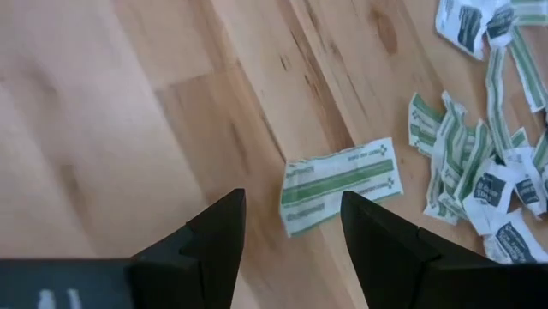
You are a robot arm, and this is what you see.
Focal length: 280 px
- Operator check: the small white packet at pixel (x=485, y=202) left or right of TCP?
= right
- side-to-side offset of the green-striped strip at pixel (x=314, y=189) from fingertips
Use cm.
= right 1.0
- gripper pushed 3 cm where it points... still short of the small white packet at pixel (x=485, y=202)?
= Yes
